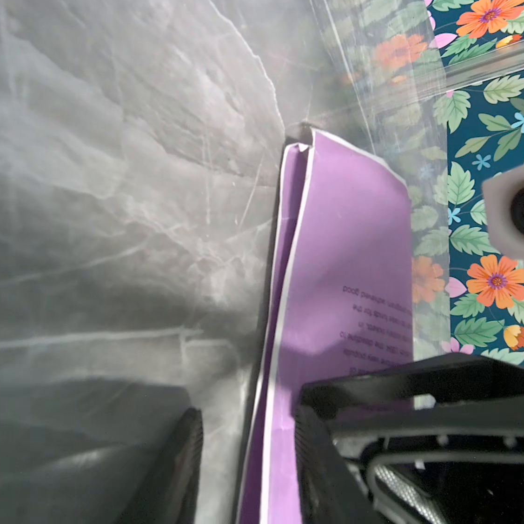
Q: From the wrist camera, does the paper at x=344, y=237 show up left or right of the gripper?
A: Right.
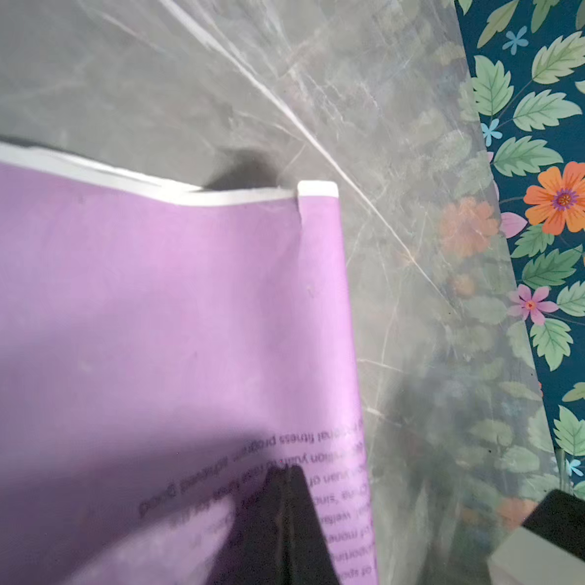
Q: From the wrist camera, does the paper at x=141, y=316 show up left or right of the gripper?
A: Left.
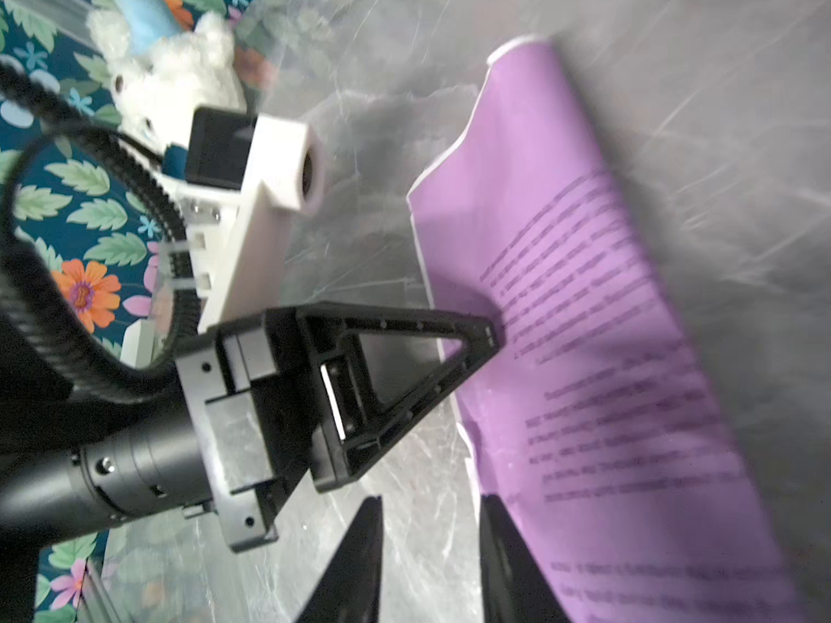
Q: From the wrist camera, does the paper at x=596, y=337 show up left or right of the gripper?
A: Right.
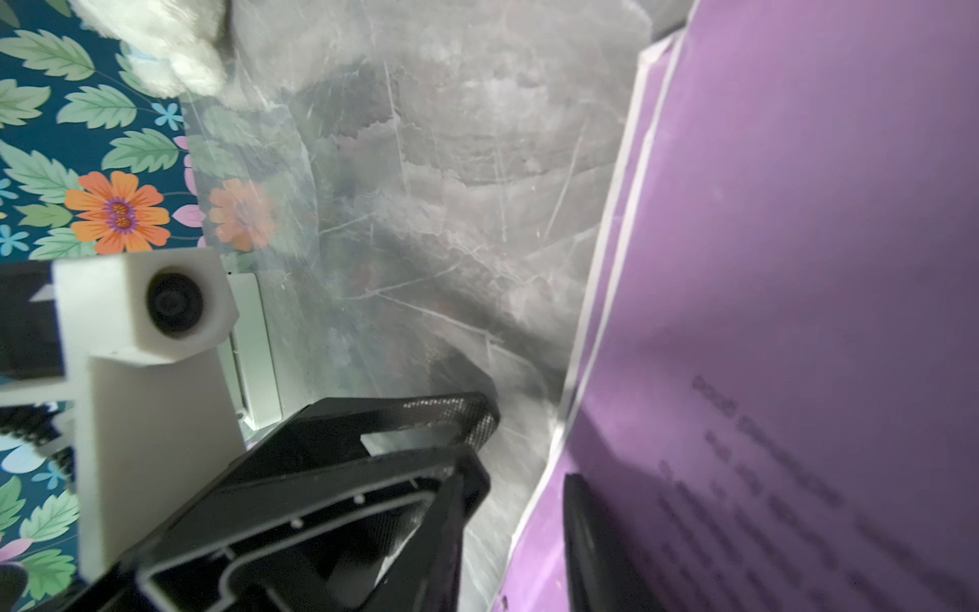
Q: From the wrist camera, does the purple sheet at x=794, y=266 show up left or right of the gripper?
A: Right.
